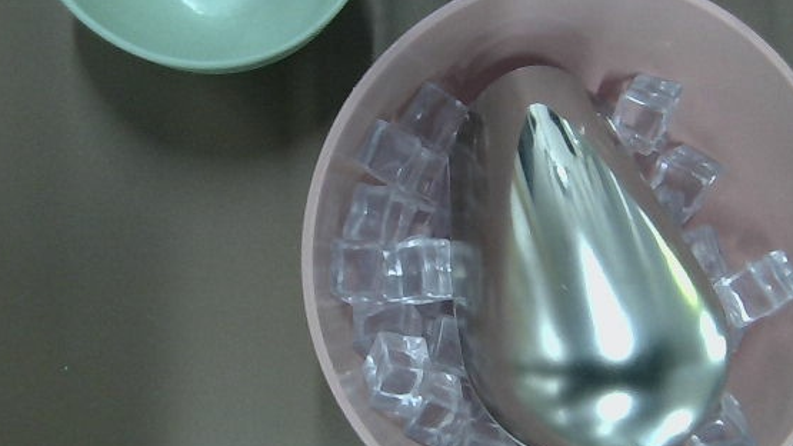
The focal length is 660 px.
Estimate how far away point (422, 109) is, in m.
0.27
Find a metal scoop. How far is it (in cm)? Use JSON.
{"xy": [590, 313], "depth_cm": 22.5}
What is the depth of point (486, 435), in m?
0.25
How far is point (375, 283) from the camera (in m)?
0.26
